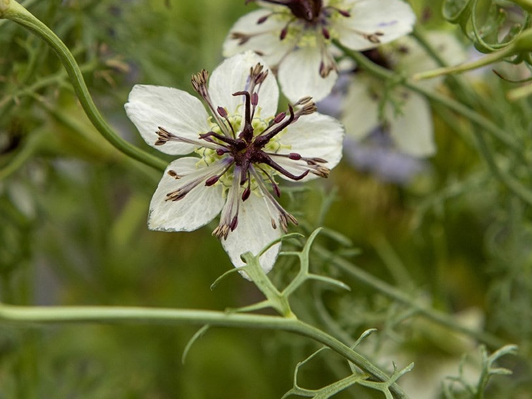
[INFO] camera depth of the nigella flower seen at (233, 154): 0.22 m.
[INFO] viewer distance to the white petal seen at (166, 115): 0.22 m.
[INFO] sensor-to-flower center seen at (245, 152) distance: 0.22 m.
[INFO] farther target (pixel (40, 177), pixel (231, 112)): Pixel (40, 177).
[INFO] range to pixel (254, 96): 0.22 m.
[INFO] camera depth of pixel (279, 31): 0.25 m.
